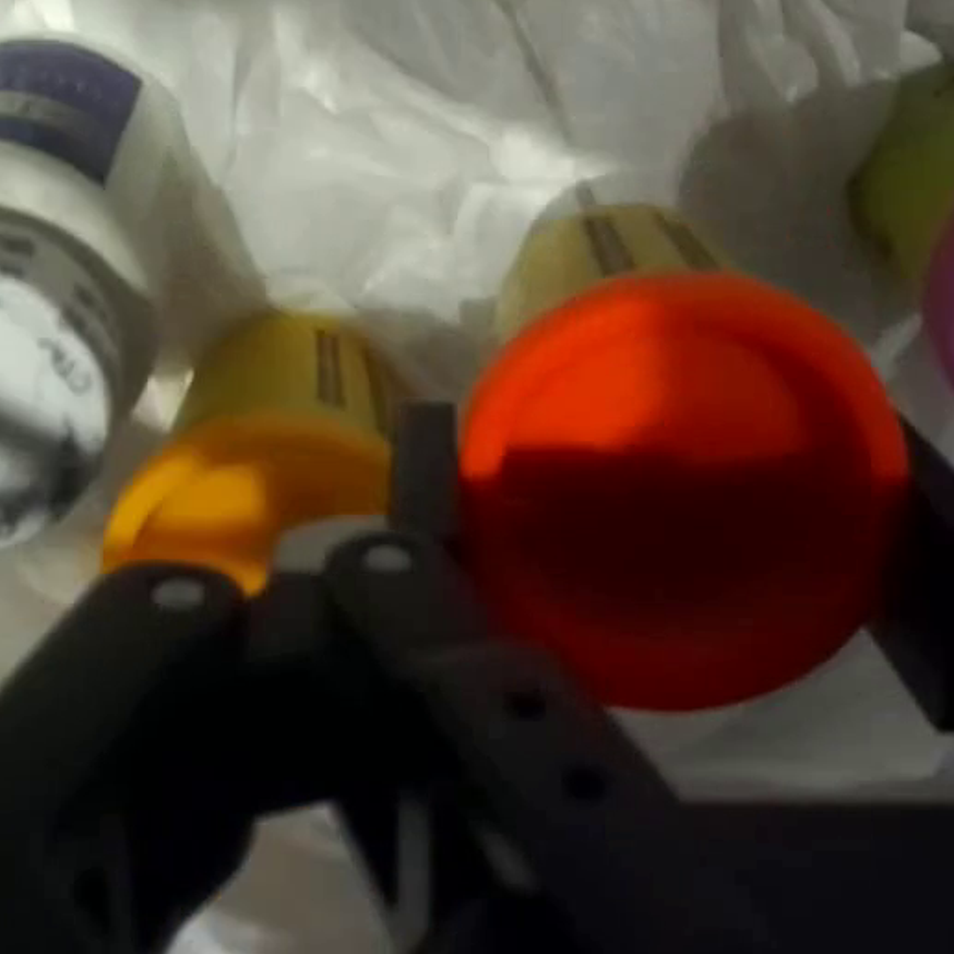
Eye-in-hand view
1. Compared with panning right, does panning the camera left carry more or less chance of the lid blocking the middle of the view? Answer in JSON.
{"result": "less"}
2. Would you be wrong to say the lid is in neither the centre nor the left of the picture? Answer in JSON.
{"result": "no"}
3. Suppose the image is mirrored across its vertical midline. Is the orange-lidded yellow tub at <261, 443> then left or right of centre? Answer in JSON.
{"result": "right"}
